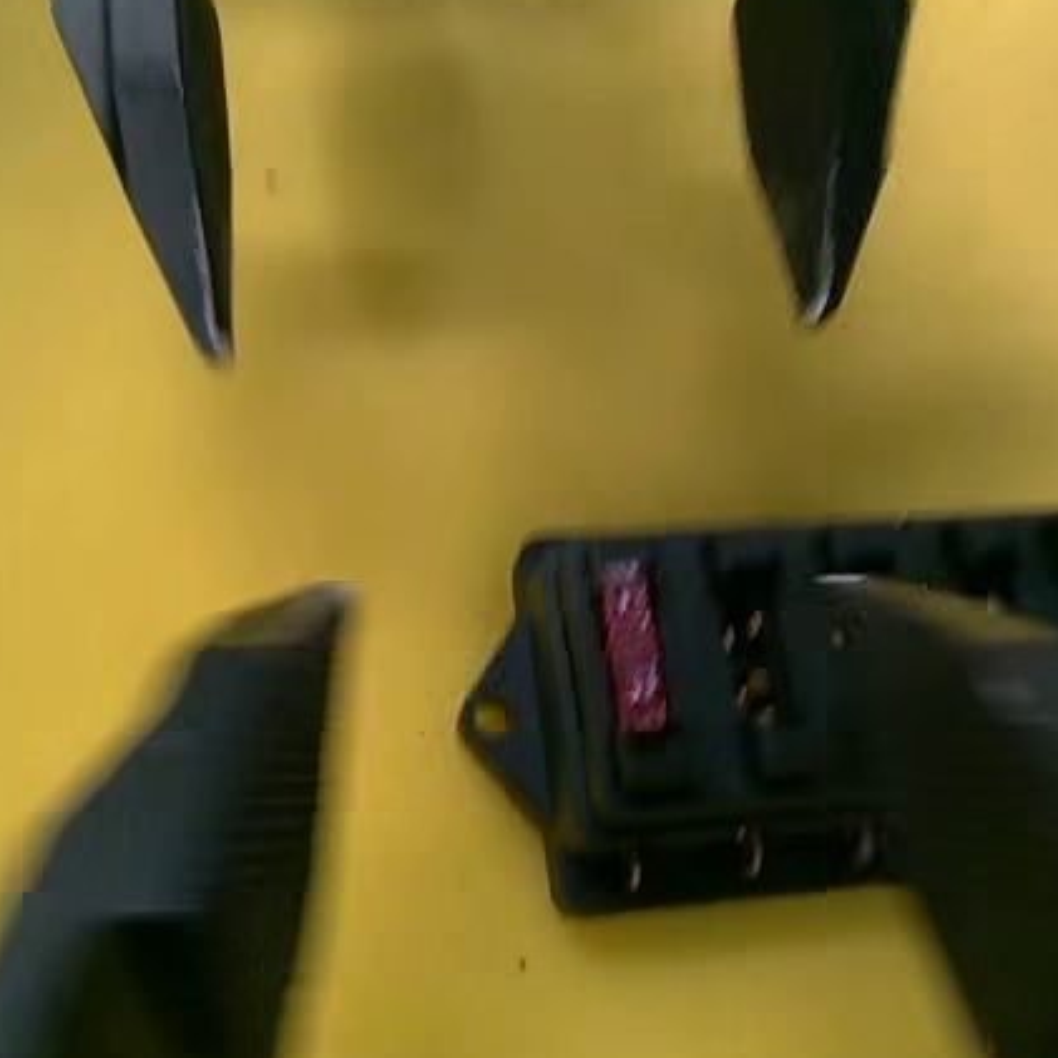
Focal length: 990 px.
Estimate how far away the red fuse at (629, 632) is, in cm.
12.9
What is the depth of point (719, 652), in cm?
12.5
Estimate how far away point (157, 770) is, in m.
0.068
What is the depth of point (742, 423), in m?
0.157
